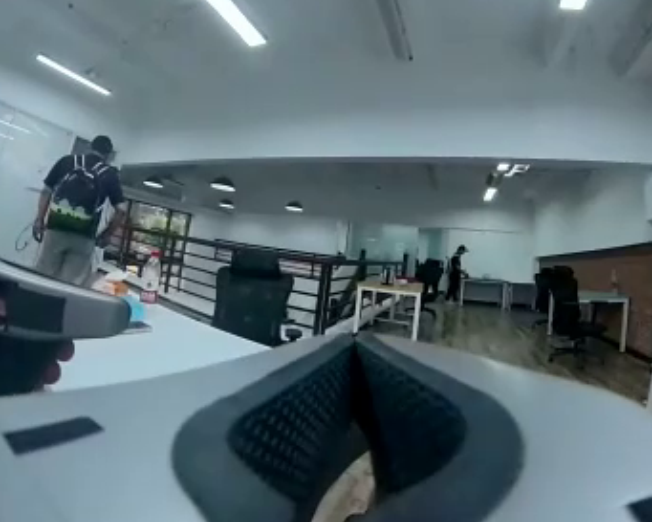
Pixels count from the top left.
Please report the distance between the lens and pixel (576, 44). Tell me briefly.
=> 1.78 m from the camera.
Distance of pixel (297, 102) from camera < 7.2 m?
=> Yes
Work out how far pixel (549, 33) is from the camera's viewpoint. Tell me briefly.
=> About 1.86 m from the camera.
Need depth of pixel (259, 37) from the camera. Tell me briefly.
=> Estimated at 2.10 m.
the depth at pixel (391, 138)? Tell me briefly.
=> Pixel (391, 138) sits about 2.94 m away.
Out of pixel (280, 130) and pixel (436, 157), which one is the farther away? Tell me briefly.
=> The more distant is pixel (280, 130).
